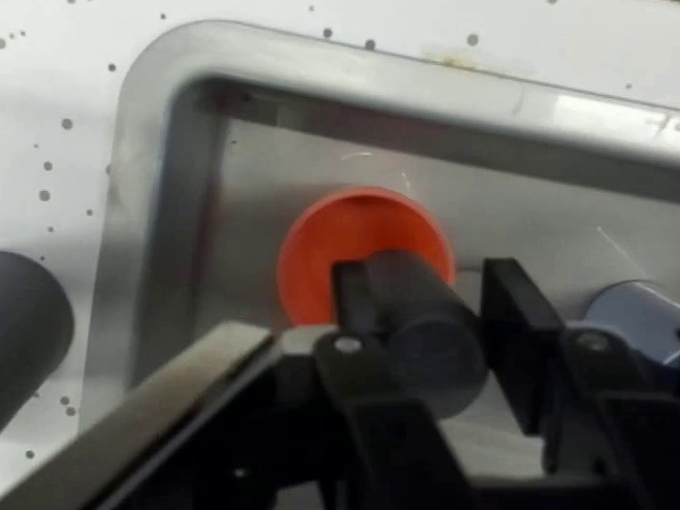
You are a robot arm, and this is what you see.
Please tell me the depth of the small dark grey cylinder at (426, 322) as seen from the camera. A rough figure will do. ~15 centimetres.
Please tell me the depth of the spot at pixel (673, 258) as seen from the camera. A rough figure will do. ~28 centimetres.
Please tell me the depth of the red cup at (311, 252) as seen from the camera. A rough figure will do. ~23 centimetres.
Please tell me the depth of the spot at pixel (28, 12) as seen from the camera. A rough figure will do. ~21 centimetres.
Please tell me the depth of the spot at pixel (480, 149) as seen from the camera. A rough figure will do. ~27 centimetres.
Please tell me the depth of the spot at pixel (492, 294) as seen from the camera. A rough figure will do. ~17 centimetres.
